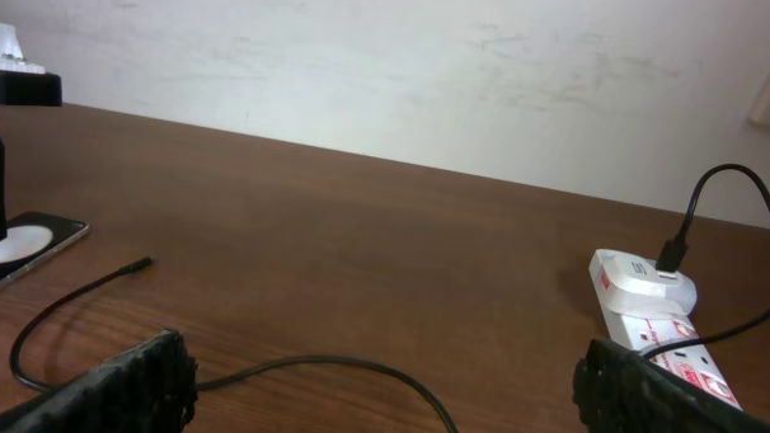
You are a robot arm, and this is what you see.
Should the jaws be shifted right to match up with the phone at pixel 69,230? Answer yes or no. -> no
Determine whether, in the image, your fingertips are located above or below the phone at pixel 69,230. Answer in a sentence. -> In the image, the fingertips are below the phone at pixel 69,230.
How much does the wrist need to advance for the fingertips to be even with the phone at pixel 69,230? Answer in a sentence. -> The gripper's remaining advance to be level with the phone at pixel 69,230 is 272 millimetres.
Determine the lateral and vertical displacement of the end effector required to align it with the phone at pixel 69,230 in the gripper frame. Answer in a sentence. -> Aligning the claw with the phone at pixel 69,230 in the end effector's frame takes 309 millimetres left and 115 millimetres down.
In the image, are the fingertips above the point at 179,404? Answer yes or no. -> Yes.
